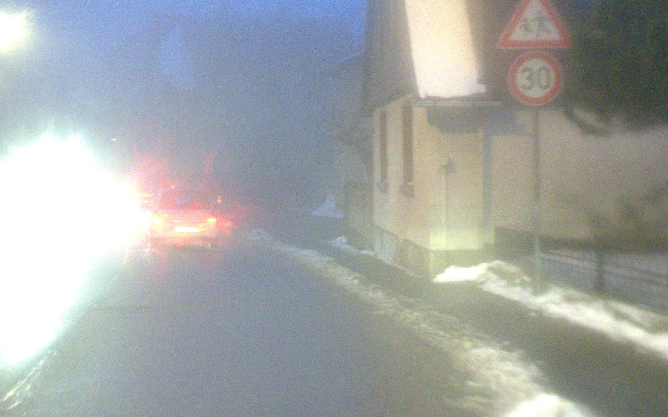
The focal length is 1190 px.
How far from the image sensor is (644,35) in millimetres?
11301

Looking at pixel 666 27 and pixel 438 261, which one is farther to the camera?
pixel 438 261

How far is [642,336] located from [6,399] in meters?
5.38

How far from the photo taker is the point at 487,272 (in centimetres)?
1629

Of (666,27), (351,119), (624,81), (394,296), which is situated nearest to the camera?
(666,27)

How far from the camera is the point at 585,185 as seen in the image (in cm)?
1653

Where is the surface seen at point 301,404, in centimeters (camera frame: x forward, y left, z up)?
(817, 21, -136)

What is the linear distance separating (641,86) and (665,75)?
0.58 meters

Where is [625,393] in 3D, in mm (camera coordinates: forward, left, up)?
(7958, -1956, -1255)

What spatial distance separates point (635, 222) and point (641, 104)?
490 centimetres

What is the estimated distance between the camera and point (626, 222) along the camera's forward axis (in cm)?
1652

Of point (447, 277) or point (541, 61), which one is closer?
point (541, 61)

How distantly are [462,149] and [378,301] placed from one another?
282 cm

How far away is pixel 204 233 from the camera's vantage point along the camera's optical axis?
87.8ft

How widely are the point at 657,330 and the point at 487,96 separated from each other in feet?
20.9

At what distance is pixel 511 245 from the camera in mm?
16380

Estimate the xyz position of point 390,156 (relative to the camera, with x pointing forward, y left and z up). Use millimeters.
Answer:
(22766, -1120, 908)

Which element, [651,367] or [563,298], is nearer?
[651,367]

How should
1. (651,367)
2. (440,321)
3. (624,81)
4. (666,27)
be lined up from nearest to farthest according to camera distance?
(651,367) → (666,27) → (440,321) → (624,81)

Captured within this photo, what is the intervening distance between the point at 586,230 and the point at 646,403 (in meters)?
9.09

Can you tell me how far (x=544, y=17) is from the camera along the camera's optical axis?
13058mm

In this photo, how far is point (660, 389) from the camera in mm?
8064

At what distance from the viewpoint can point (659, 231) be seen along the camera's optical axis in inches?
649
